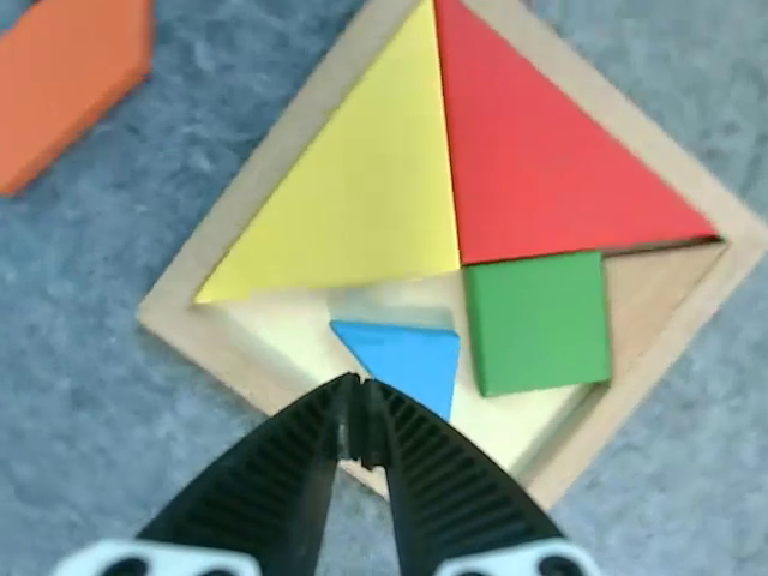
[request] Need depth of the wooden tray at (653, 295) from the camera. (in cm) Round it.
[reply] 14 centimeters
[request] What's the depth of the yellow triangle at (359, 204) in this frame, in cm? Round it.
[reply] 13 centimeters
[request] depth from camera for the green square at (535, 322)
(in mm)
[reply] 140 millimeters
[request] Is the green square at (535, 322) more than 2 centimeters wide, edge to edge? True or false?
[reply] true
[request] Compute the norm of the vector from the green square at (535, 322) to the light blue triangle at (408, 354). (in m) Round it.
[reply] 0.03 meters
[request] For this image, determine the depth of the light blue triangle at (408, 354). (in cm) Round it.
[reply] 14 centimeters
